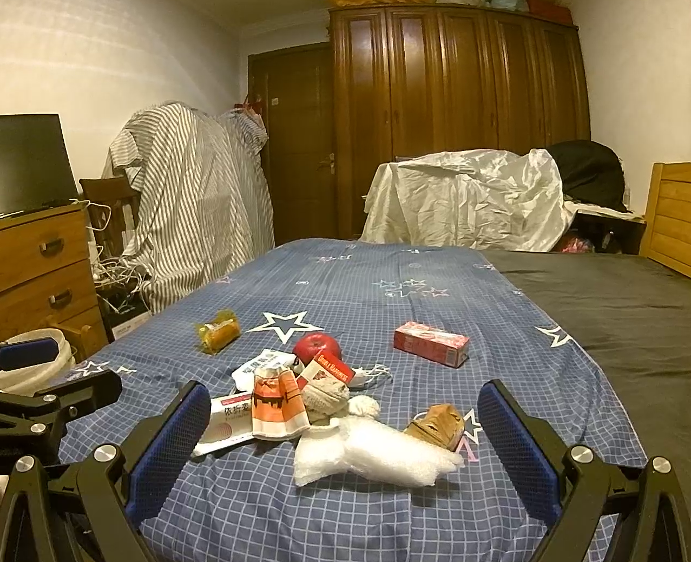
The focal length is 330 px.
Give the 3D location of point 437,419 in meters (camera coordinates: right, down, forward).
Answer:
(0.100, 0.149, 0.329)

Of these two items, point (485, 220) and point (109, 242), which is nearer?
point (109, 242)

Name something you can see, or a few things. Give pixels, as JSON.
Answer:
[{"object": "dark plain sheet", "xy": [641, 330]}]

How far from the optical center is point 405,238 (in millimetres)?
1713

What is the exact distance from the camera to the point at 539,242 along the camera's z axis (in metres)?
1.465

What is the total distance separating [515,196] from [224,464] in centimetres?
177.5

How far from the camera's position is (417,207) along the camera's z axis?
1.692 meters

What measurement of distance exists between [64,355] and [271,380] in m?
0.476

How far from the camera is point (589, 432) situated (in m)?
0.309

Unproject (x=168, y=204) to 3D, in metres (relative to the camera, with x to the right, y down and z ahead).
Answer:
(-0.876, -0.382, 1.454)

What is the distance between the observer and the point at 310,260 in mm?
1178

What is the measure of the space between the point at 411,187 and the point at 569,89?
5.249ft

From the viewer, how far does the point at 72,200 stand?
0.961m

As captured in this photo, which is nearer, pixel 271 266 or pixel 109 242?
pixel 271 266

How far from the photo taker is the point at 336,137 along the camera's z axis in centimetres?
218.6

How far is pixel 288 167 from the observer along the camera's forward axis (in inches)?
109.90

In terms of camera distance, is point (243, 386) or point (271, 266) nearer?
point (243, 386)

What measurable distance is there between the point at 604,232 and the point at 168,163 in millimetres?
2254
